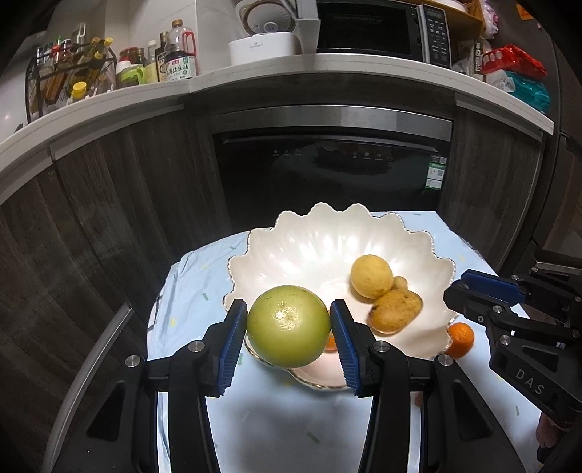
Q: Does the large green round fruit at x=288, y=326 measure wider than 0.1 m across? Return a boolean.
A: False
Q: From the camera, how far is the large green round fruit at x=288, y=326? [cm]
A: 9.8 cm.
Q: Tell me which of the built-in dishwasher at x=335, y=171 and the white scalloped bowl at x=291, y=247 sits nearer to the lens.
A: The white scalloped bowl.
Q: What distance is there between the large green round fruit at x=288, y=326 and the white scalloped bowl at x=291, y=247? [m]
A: 0.236 m.
